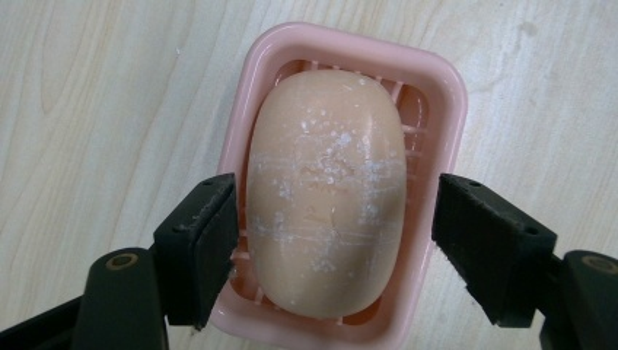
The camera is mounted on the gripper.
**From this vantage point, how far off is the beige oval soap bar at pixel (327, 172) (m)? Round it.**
0.11 metres

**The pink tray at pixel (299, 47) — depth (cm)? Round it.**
12 centimetres

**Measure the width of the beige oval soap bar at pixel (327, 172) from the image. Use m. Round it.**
0.05 metres

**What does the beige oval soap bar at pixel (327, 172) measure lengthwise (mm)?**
88 millimetres

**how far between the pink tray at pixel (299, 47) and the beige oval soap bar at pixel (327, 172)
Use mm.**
50 millimetres

